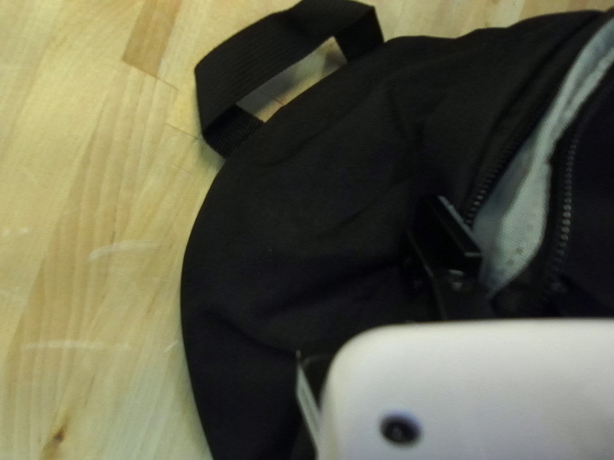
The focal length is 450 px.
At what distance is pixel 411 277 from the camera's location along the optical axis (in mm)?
147

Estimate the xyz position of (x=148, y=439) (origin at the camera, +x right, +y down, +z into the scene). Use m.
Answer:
(-0.082, 0.109, 0.229)

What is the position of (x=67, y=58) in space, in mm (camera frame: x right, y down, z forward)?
(-100, -72, 181)

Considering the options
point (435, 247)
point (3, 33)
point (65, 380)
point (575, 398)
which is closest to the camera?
point (575, 398)

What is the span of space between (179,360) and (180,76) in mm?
144

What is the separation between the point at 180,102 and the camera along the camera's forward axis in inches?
8.38

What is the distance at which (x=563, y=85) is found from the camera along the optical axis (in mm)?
148

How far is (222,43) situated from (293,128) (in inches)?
2.07

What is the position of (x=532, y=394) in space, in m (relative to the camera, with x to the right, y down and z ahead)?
(0.034, 0.025, 0.071)

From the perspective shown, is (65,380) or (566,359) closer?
(566,359)

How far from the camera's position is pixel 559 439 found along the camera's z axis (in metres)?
0.065

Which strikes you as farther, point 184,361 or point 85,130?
point 184,361

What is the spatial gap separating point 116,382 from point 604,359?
0.668ft

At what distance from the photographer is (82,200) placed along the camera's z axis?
193 millimetres

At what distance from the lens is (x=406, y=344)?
78mm

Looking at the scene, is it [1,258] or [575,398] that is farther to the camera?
[1,258]

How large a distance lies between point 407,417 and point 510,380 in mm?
18

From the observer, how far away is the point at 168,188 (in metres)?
0.215

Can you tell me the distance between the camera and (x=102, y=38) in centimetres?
18.8

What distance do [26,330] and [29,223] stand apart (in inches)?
1.84

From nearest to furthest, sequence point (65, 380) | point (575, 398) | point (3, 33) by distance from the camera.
point (575, 398) → point (3, 33) → point (65, 380)

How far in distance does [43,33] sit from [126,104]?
0.041m

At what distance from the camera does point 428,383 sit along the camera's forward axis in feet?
0.238
